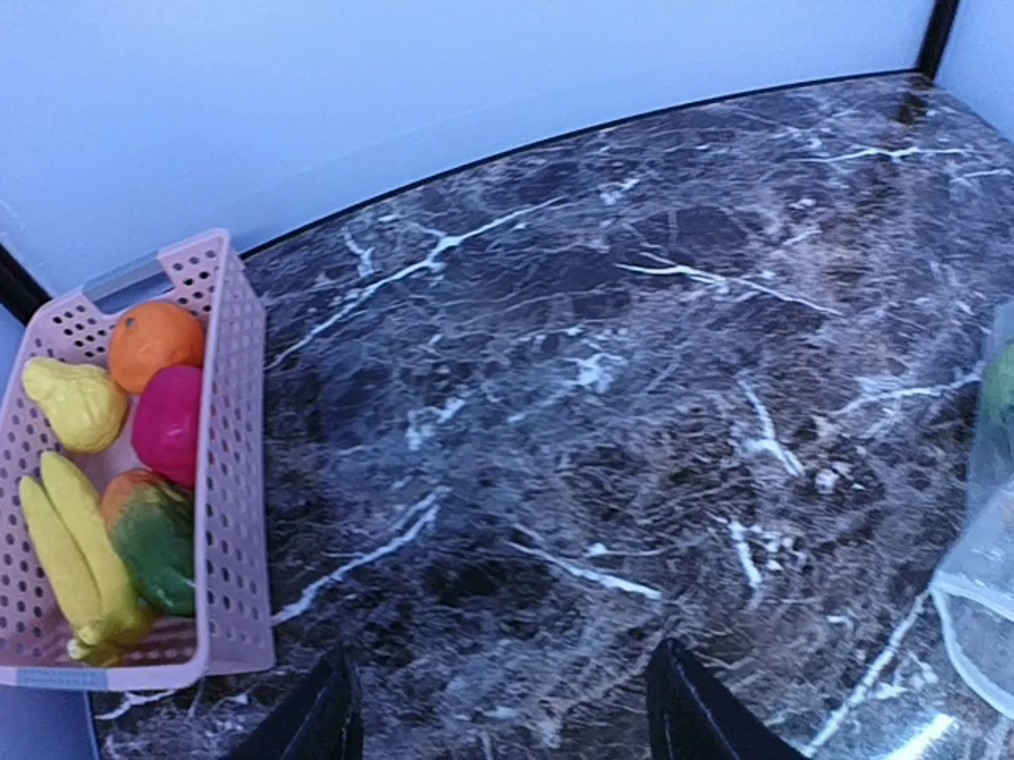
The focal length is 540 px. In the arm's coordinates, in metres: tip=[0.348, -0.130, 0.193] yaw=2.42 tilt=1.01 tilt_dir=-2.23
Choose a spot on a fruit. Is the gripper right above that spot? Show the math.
Fruit: at (80, 396)
Going straight down, the gripper lands at: (541, 688)
Error right in the picture ~ -0.320 m
Error up in the picture ~ 0.164 m
Picture right, in the arm's axes = (cos(yaw), sin(yaw)) = (cos(2.42), sin(2.42)) = (-0.751, 0.661)
Picture up, in the arm's axes = (-sin(yaw), cos(yaw)) = (-0.661, -0.751)
Move = error right * picture right + error up * picture up = -0.320 * (-0.751, 0.661) + 0.164 * (-0.661, -0.751) = (0.132, -0.335) m
New position = tip + move = (0.348, -0.130) + (0.132, -0.335) = (0.480, -0.465) m
Length of the move = sqrt(0.132**2 + (-0.335)**2) = 0.360 m
Lined up (within 0.02 m)? 0.360 >= 0.02, so no
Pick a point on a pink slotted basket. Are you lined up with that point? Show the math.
Pink slotted basket: at (227, 640)
Going straight down, the gripper lands at: (541, 688)
Error right in the picture ~ -0.146 m
Error up in the picture ~ 0.013 m
Picture right, in the arm's axes = (cos(yaw), sin(yaw)) = (cos(2.42), sin(2.42)) = (-0.751, 0.661)
Picture up, in the arm's axes = (-sin(yaw), cos(yaw)) = (-0.661, -0.751)
Move = error right * picture right + error up * picture up = -0.146 * (-0.751, 0.661) + 0.013 * (-0.661, -0.751) = (0.101, -0.106) m
New position = tip + move = (0.348, -0.130) + (0.101, -0.106) = (0.449, -0.236) m
Length of the move = sqrt(0.101**2 + (-0.106)**2) = 0.146 m
Lined up (within 0.02 m)? 0.146 >= 0.02, so no
